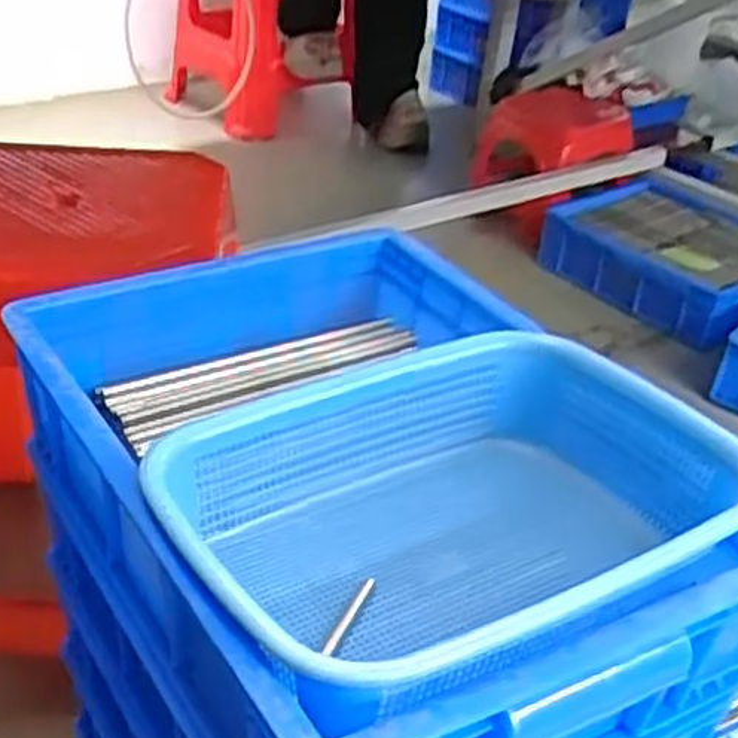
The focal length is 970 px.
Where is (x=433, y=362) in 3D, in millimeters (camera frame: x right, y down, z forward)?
(37, -1, 599)

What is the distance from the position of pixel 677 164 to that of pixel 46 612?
5.908 ft

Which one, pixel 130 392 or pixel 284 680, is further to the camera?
pixel 130 392

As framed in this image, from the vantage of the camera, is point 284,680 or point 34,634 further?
point 34,634

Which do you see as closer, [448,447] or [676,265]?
[448,447]

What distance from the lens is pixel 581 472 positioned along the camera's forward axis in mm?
583

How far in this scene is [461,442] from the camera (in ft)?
2.010

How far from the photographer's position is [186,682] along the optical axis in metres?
0.499

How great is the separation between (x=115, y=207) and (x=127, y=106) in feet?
5.701

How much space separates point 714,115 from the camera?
2364 mm

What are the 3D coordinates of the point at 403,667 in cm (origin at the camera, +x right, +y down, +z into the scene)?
(1.4, 11.8, 37.3)

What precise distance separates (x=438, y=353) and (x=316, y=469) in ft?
0.329

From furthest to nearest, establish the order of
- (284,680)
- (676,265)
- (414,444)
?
1. (676,265)
2. (414,444)
3. (284,680)

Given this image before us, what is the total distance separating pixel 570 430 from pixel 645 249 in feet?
4.426

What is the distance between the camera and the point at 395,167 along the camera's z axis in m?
2.476

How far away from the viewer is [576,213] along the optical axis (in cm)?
201.4

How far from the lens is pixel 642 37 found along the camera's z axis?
2.259 meters

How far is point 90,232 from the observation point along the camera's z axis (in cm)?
86.6

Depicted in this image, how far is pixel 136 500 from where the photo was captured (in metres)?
0.472

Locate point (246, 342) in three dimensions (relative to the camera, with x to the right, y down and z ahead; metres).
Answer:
(-0.092, -0.016, 0.729)

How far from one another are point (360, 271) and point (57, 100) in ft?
6.460

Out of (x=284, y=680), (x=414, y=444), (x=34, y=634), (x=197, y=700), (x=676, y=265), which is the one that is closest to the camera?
(x=284, y=680)

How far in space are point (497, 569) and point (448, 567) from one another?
26 millimetres
